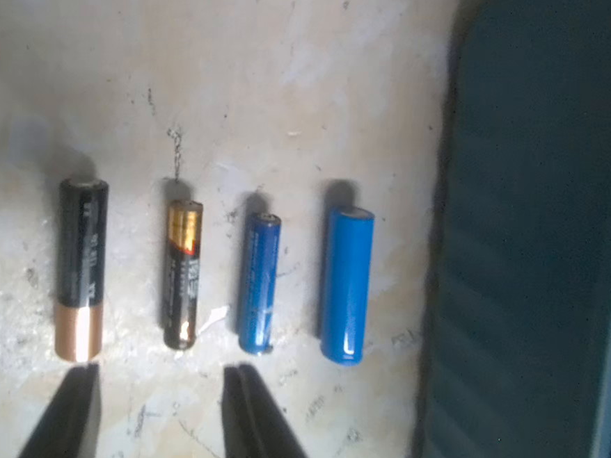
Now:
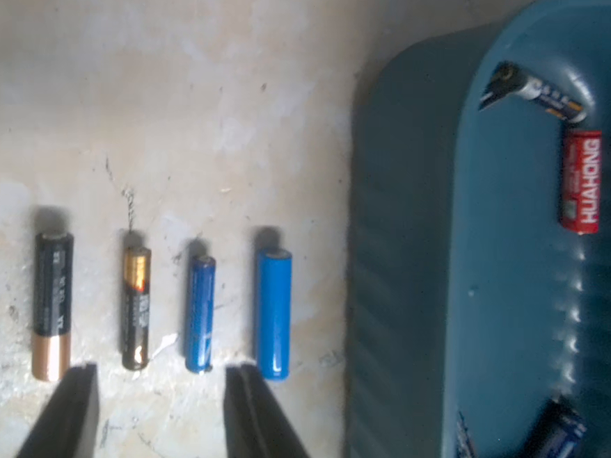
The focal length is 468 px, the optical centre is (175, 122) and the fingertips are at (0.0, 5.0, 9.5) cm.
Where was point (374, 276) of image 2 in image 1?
[478, 245]
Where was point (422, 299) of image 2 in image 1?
[565, 273]
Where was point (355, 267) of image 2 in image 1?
[447, 232]
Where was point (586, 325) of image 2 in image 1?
out of view
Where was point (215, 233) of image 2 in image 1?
[279, 186]
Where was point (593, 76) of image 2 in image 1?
out of view
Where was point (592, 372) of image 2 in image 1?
out of view
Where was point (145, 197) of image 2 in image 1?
[195, 139]
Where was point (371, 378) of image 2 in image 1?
[464, 363]
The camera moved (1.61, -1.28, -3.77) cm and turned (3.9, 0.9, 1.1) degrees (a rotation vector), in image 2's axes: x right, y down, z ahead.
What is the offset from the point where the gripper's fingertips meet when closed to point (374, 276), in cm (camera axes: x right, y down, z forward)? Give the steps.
Match in image 1: (478, 245)
Lens distortion: small
With the camera's turn undone = (478, 245) rotated by (-3.9, -0.9, -1.1) degrees = (476, 272)
Shift in x = 476 - 374 = 102 px
Pixels from centre = 476 - 175 = 301 px
Depth = (focal length * move right - pixels from centre * move ahead) / shift = (468 * 1.61 - 301 * (-3.77)) / 102 = (753.48 - (-1134.77)) / 102 = 1888.25 / 102 = 18.5 cm
Right of the camera ≈ 7.8 cm
Down from the camera ≈ 5.7 cm
Offset = (right, down, depth) - fingertips = (7.8, 5.7, 18.5) - (0.0, 5.0, 9.5) = (7.8, 0.7, 9.0) cm
Between the fingers? no
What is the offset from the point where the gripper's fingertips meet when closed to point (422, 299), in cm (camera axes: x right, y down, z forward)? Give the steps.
Match in image 1: (565, 273)
Lens distortion: small
With the camera's turn undone = (565, 273) rotated by (-3.9, -0.9, -1.1) degrees = (565, 299)
Shift in x = 565 - 422 = 143 px
Pixels from centre = 565 - 175 = 390 px
Depth = (focal length * move right - pixels from centre * move ahead) / shift = (468 * 1.61 - 390 * (-3.77)) / 143 = (753.48 - (-1470.3)) / 143 = 2223.78 / 143 = 15.6 cm
Right of the camera ≈ 8.3 cm
Down from the camera ≈ 5.5 cm
Offset = (right, down, depth) - fingertips = (8.3, 5.5, 15.6) - (0.0, 5.0, 9.5) = (8.3, 0.5, 6.1) cm
Between the fingers? no
